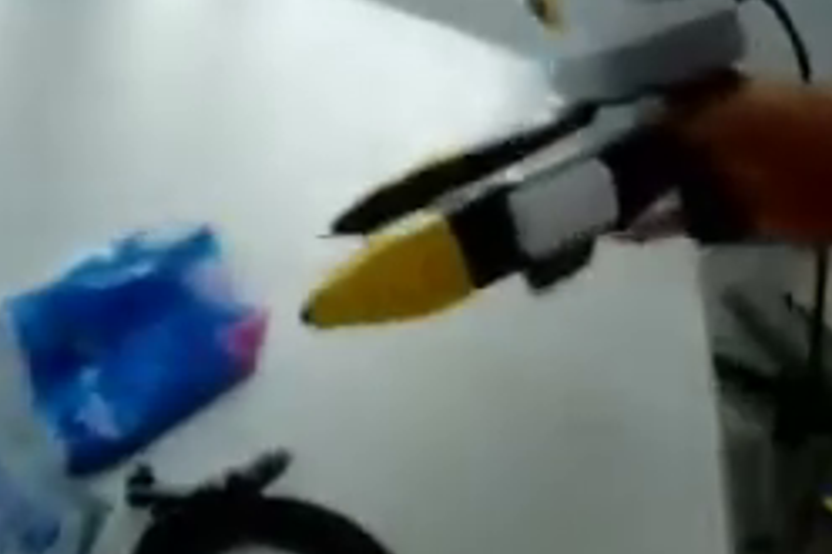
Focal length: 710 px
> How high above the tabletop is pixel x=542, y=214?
5.6 in.
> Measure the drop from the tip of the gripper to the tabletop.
4.5 in.
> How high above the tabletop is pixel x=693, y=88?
7.6 in.
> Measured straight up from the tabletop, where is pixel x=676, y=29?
8.2 in.
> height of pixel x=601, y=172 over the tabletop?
6.2 in.
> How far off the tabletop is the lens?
8.1 in.
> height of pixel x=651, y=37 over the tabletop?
8.0 in.
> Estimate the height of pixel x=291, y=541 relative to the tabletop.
0.0 in.
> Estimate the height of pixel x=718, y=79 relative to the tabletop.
7.8 in.
